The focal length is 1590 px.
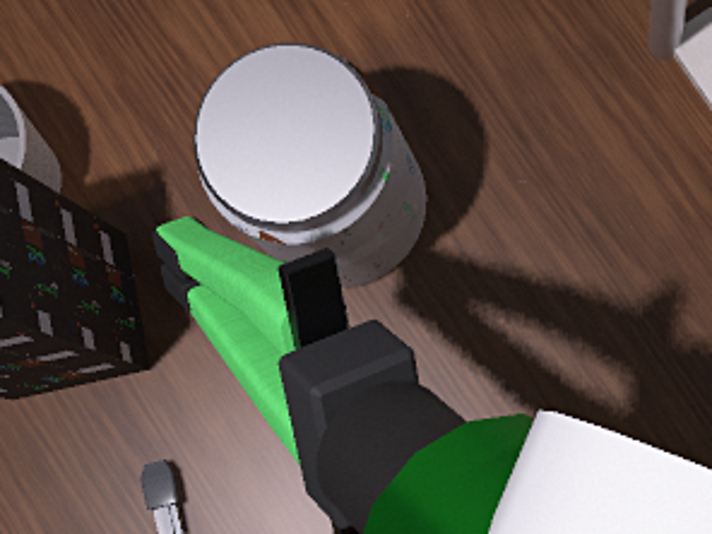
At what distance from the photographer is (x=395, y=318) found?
2.587ft

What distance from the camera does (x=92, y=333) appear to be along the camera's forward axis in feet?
2.366

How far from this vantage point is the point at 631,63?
2.594 feet

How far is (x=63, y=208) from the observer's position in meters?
0.722

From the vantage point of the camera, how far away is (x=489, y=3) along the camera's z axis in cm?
80.7

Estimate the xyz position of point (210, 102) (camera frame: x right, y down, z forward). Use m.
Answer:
(-0.060, -0.068, 0.667)

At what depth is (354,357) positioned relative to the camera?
0.430 m

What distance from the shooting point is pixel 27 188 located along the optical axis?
67.8 centimetres

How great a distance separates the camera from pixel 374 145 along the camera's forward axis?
2.144 ft

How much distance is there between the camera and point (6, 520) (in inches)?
31.64
